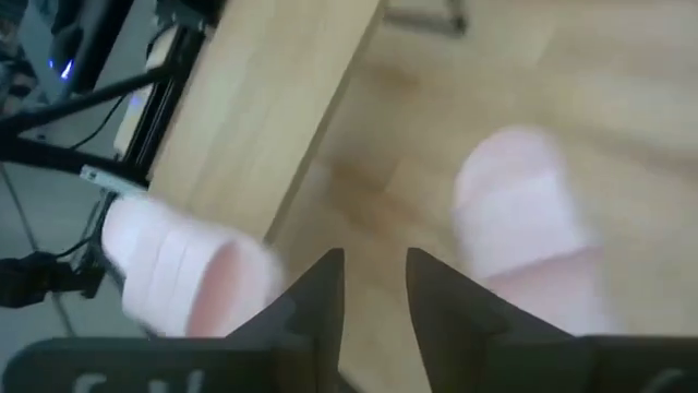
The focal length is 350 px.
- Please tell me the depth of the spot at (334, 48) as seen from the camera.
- Around 301 mm.
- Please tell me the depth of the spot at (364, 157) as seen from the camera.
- Around 443 mm.
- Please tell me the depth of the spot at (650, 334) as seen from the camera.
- Around 273 mm.
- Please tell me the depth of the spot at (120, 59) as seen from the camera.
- Around 876 mm.
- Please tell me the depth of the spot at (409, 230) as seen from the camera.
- Around 393 mm.
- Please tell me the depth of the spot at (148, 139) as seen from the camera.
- Around 677 mm.
